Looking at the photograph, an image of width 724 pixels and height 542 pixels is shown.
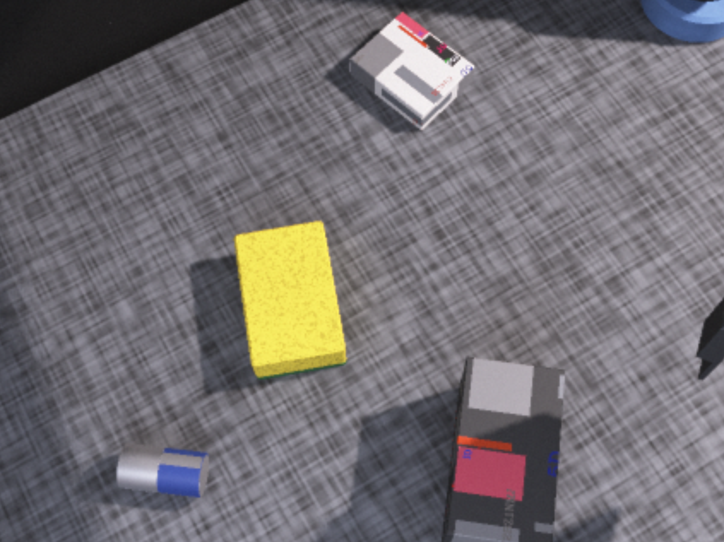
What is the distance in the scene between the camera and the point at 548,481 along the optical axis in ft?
2.242

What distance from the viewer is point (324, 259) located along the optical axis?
0.790 metres

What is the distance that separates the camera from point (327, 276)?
30.87 inches

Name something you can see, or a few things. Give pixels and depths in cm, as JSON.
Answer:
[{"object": "battery", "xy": [163, 471], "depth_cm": 73.5}, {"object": "box", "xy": [411, 70], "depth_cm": 87.0}, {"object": "sponge", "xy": [290, 300], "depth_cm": 77.7}]

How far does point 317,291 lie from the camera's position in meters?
0.779

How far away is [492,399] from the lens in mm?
706

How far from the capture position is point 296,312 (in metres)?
0.773
